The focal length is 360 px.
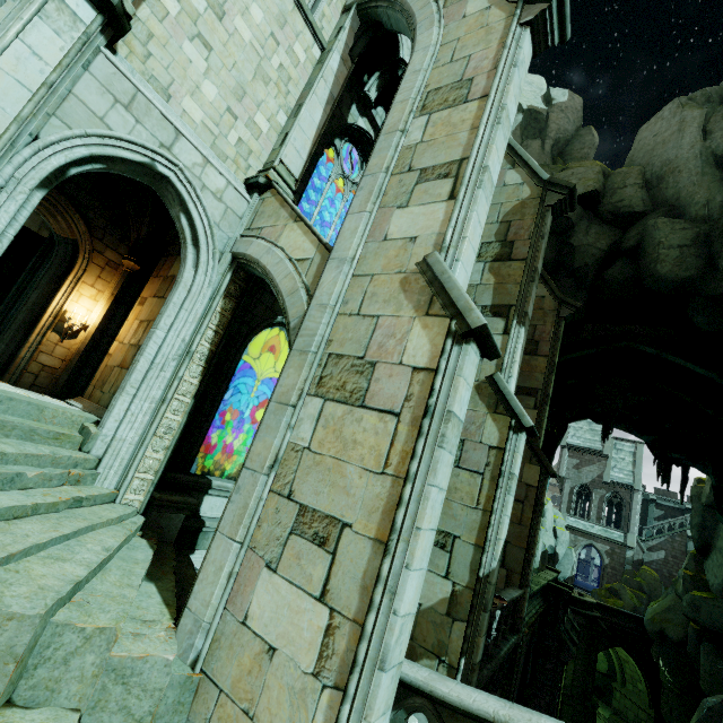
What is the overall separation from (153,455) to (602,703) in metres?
45.4

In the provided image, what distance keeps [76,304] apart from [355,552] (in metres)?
11.2

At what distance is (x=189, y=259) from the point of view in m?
7.47

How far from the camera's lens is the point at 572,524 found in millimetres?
43812

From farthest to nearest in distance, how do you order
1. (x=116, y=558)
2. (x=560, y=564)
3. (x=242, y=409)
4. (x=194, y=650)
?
1. (x=560, y=564)
2. (x=242, y=409)
3. (x=116, y=558)
4. (x=194, y=650)

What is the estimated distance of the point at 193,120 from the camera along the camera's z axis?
292 inches

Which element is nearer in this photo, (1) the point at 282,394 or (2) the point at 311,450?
(2) the point at 311,450

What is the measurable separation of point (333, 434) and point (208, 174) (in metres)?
6.18

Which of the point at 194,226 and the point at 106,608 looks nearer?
the point at 106,608

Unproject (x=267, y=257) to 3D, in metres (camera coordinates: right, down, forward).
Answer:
(-1.85, -2.05, 7.09)

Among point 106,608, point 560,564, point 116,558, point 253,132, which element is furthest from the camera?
point 560,564

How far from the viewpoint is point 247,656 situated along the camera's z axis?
3.95 m

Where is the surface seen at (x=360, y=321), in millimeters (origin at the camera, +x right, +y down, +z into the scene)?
(-8, -571, 5145)

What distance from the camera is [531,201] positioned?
966 centimetres

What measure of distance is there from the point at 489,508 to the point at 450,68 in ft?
27.4

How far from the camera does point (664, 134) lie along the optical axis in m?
14.4

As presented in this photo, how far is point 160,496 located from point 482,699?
620cm

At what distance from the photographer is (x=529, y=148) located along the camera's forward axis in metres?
17.4

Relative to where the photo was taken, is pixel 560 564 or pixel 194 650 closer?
pixel 194 650

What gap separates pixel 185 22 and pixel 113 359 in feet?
26.8

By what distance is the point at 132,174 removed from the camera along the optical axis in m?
6.51

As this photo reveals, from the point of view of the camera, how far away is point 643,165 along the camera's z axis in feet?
48.6

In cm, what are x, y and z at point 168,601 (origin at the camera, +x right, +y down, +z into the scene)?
(-268, 334, 503)
